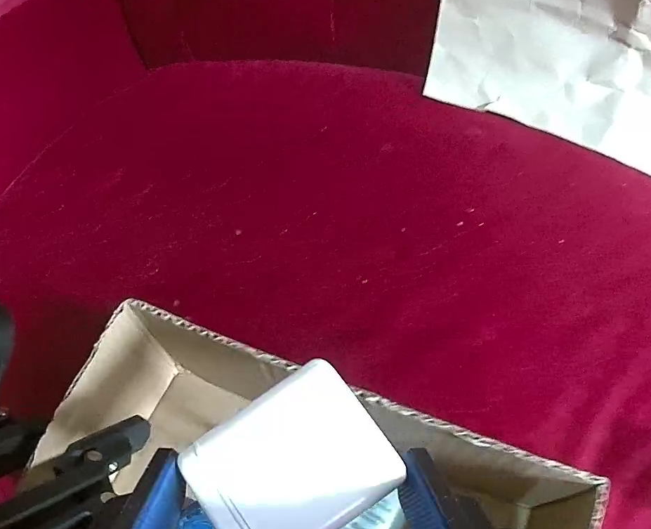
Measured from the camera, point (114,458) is 15.9 cm away.
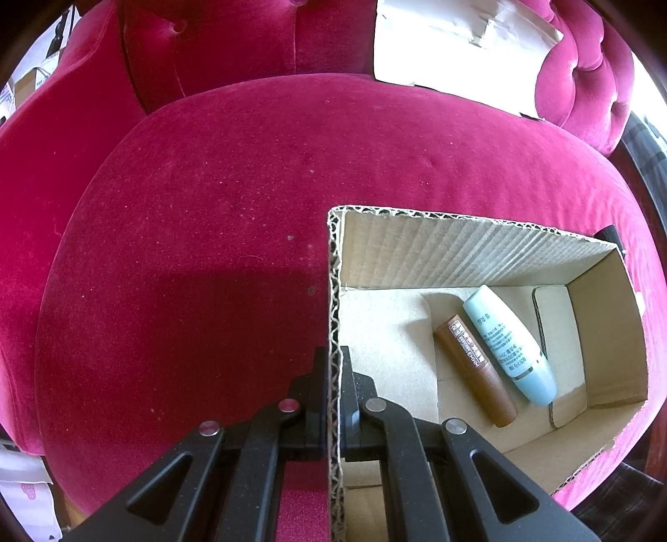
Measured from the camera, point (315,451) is 6.2 cm away.
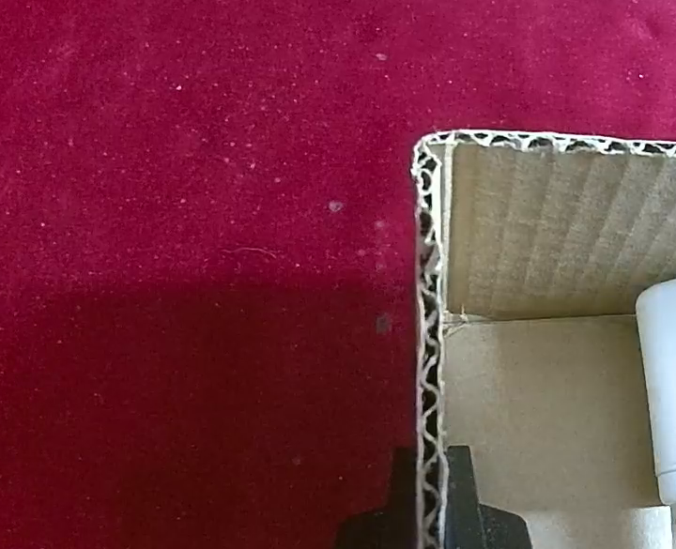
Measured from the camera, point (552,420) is 12.5 cm away.
